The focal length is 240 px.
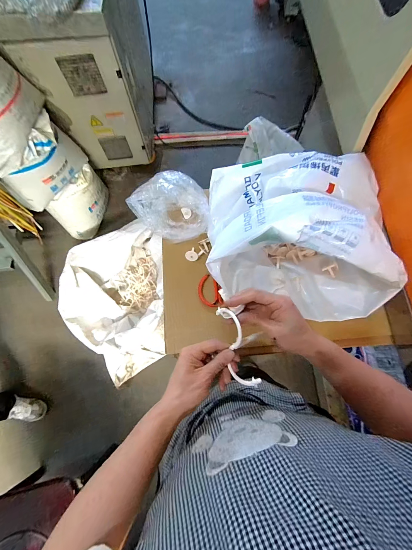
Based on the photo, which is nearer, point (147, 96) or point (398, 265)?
point (398, 265)

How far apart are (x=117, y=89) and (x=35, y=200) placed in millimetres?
606

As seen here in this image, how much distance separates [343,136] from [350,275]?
38.9cm

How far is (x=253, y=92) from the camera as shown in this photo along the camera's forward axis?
6.214 ft

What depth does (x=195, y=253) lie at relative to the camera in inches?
25.51

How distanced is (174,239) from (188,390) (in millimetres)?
424

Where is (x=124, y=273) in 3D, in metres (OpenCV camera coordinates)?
(-0.451, -0.007, 1.341)

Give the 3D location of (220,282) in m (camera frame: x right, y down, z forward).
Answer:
(0.032, 0.017, 0.532)

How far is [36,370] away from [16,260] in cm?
58.1

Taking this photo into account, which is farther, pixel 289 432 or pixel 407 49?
pixel 407 49

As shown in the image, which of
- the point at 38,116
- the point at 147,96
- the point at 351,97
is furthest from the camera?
the point at 147,96

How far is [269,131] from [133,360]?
1.362 metres

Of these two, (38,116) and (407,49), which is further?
(38,116)

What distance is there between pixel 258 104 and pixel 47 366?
224.5 cm

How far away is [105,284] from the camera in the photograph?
1292mm

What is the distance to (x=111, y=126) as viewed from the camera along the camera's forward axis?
3.926ft

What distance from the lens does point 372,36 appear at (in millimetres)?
503

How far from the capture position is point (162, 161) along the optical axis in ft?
5.241

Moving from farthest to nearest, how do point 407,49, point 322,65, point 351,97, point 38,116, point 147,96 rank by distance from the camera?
point 147,96 > point 38,116 > point 322,65 > point 351,97 > point 407,49

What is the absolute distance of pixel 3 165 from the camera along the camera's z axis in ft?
3.022

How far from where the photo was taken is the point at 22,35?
81.9 centimetres

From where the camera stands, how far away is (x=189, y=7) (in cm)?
191.0

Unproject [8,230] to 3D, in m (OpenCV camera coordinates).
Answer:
(-0.859, -0.194, 1.058)
